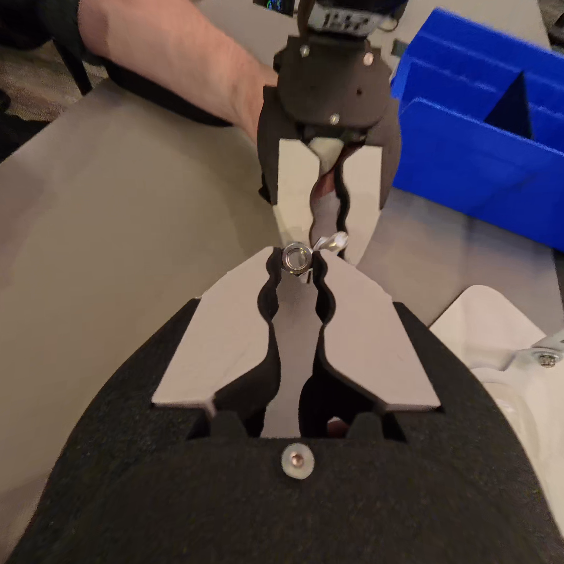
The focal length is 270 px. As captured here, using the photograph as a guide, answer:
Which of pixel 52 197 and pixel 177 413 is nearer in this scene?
pixel 177 413

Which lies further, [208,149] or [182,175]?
[208,149]

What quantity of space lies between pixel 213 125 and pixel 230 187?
9.9cm

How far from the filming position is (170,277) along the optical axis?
0.235m

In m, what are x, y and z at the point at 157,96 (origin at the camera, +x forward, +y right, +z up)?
(0.319, -0.145, 0.219)

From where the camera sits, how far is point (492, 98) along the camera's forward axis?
1.142ft

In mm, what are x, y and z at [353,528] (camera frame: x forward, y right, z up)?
(42, 11, -38)

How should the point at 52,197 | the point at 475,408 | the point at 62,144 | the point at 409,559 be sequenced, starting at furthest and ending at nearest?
the point at 62,144, the point at 52,197, the point at 475,408, the point at 409,559

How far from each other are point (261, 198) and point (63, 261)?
181 millimetres

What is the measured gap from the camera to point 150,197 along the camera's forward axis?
26.7cm

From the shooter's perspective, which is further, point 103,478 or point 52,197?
point 52,197

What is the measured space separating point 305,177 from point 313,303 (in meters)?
0.113

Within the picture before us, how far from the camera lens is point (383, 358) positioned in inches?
2.85

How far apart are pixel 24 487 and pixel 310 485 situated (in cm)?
21.7

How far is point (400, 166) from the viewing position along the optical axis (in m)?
0.285

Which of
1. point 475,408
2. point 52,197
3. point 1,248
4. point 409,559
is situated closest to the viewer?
point 409,559

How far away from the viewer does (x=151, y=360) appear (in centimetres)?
7.4

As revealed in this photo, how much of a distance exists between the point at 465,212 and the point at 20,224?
1.465 feet

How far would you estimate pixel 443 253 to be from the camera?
284 millimetres

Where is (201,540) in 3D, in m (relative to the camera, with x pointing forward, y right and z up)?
(0.042, -0.012, -0.038)

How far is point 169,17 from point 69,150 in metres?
0.161

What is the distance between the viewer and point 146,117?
0.311 meters

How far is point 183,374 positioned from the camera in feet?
0.230
